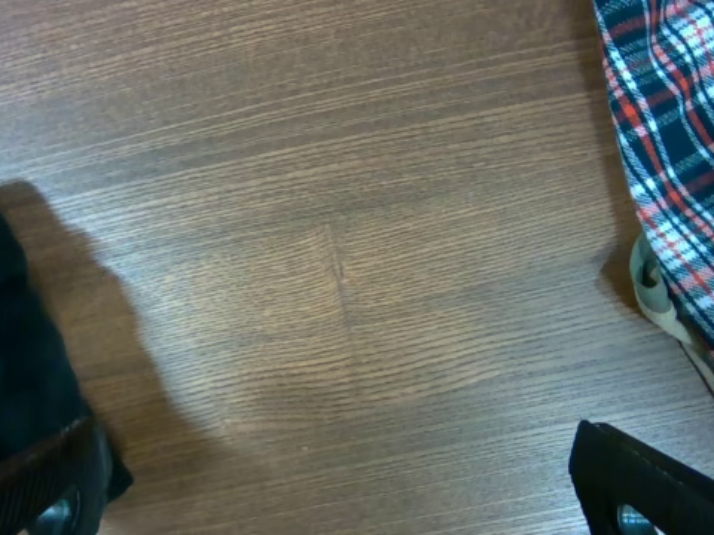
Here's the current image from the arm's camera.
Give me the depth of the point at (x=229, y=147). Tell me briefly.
The depth is 255 millimetres.
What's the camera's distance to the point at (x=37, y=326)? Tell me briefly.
It's roughly 239 millimetres from the lens.
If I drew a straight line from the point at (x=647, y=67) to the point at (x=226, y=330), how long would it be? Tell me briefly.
252 millimetres or so.
